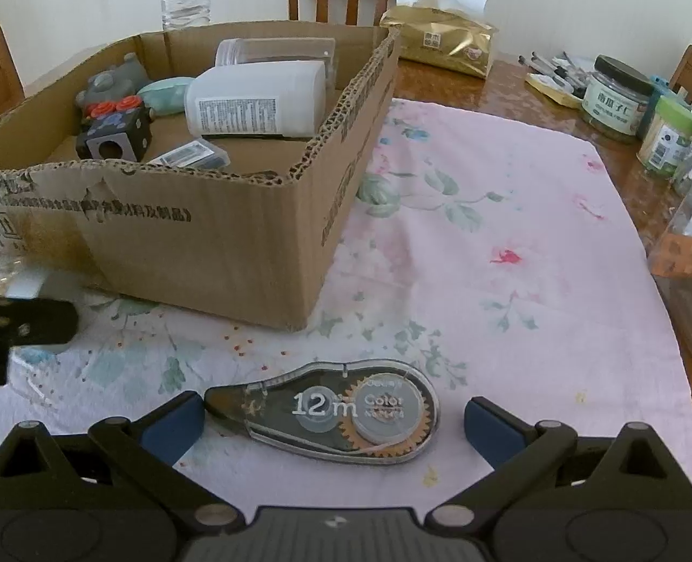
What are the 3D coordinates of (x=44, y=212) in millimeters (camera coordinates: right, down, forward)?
(-129, -32, 135)

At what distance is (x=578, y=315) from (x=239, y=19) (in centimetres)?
130.7

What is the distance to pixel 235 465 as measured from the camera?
0.131m

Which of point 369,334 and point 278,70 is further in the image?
point 278,70

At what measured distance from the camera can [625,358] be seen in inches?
6.55

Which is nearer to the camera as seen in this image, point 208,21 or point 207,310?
point 207,310

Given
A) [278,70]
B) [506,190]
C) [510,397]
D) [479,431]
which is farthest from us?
[506,190]

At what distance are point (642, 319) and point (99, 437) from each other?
25.1 cm

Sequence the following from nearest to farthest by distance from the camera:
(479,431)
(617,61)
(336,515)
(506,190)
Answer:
(336,515) < (479,431) < (506,190) < (617,61)

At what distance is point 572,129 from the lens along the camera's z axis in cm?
33.9

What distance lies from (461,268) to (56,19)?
1756 millimetres

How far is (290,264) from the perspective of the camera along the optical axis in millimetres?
133

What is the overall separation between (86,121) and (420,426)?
0.898 feet

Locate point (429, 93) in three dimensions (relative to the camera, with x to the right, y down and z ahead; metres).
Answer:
(0.081, -0.182, 0.352)

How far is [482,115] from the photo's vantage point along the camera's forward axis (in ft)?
1.053

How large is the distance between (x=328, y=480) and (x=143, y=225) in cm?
11.2

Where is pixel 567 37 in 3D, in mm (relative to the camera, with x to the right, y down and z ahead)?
(691, -772, 946)

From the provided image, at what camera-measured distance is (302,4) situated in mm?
974

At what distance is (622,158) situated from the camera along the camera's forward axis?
1.026 feet

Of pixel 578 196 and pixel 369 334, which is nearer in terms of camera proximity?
pixel 369 334

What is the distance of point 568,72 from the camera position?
442mm

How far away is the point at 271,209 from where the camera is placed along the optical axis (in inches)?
4.50
